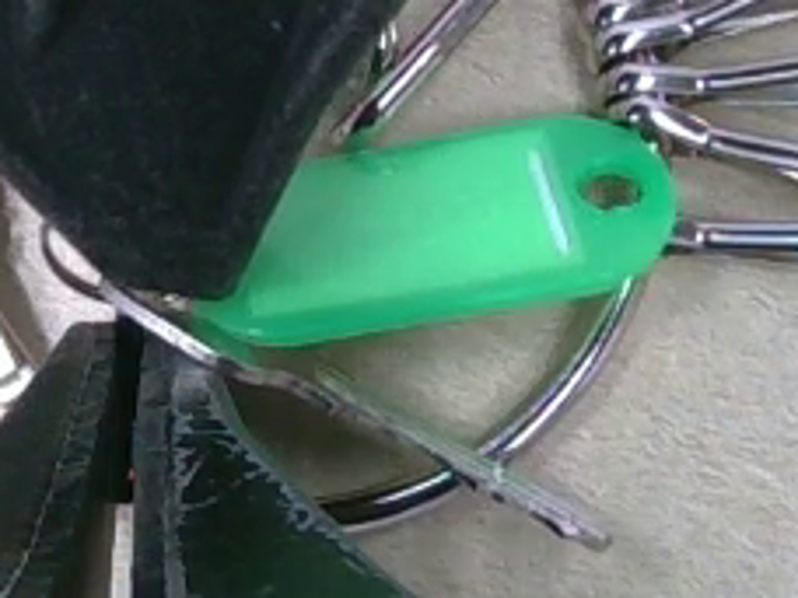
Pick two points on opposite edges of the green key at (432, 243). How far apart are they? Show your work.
True size ≈ 1.7 cm
Edges: (416, 146), (445, 318)
Size in pixels = √((445 - 416)² + (318 - 146)²) = 174 px
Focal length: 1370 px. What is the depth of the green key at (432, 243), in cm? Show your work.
Depth = focal length × true size / size in pixels = 1370 × 1.7 / 174 = 13.4 cm
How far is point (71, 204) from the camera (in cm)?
11.8
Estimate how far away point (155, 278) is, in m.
0.126
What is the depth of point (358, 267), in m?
0.132
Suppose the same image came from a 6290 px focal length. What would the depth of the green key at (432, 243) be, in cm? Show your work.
Depth = focal length × true size / size in pixels = 6290 × 1.7 / 174 = 61.5 cm
